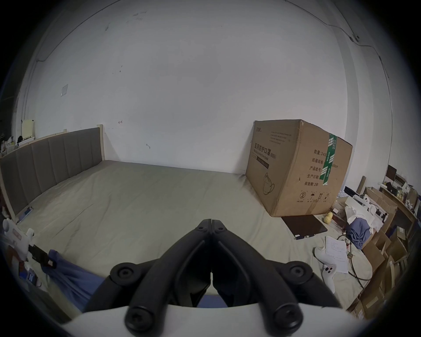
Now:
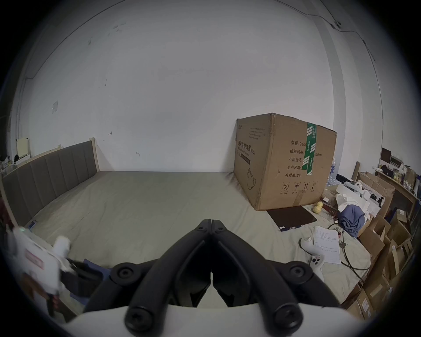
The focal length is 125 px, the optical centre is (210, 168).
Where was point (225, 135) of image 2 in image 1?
[242, 136]
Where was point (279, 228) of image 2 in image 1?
[294, 236]
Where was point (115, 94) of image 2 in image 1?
[130, 81]
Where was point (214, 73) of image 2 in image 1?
[236, 71]
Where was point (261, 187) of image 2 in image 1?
[281, 194]
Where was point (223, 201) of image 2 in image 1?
[238, 204]
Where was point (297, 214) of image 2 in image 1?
[309, 223]
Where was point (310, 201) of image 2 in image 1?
[321, 211]
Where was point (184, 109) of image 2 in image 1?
[201, 104]
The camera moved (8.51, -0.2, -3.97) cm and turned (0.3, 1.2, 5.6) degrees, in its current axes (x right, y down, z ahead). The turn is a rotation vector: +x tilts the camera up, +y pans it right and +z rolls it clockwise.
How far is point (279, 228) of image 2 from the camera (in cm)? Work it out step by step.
Same point in image 1: (294, 236)
Lens distortion: too large to triangulate
Estimated depth ≈ 47.5 cm
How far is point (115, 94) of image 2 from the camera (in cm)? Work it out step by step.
Same point in image 1: (130, 81)
Lens distortion: too large to triangulate
Estimated depth ≈ 84.9 cm
